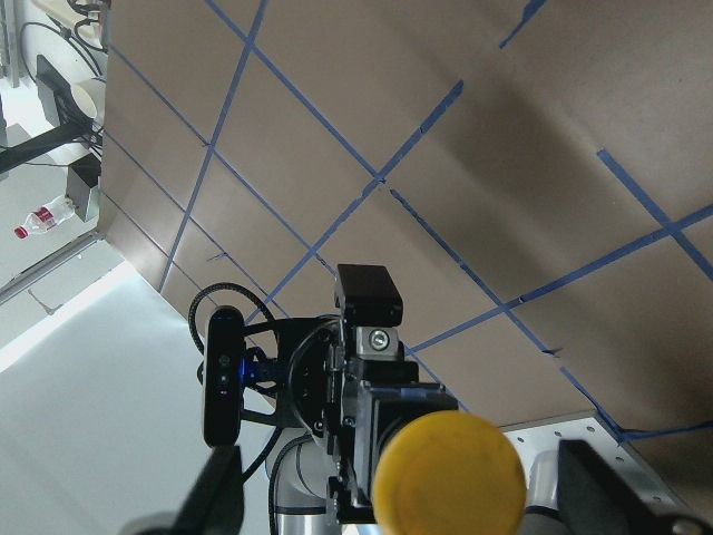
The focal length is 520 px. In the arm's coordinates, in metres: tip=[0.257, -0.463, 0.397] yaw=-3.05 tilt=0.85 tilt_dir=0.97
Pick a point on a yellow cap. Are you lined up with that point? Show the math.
Yellow cap: at (449, 478)
Going straight down, the gripper lands at: (396, 454)
Gap right in the picture ≈ 0.018 m
Gap up in the picture ≈ 0.005 m (measured in the arm's xy plane; from this camera angle, the point appears below the landing spot)
Picture right, in the arm's axes = (cos(yaw), sin(yaw)) = (cos(-3.05), sin(-3.05)) = (-0.996, -0.091)
Picture up, in the arm's axes = (-sin(yaw), cos(yaw)) = (0.091, -0.996)
Move = gap right × picture right + gap up × picture up = 0.018 × (-0.996, -0.091) + 0.005 × (0.091, -0.996) = (-0.017, -0.007) m
Goal = tip + move = (0.257, -0.463) + (-0.017, -0.007) = (0.240, -0.470) m
Distance to move = √((-0.017)² + (-0.007)²) = 0.018 m
Lined up (within 0.02 m)? 0.018 < 0.02, so yes
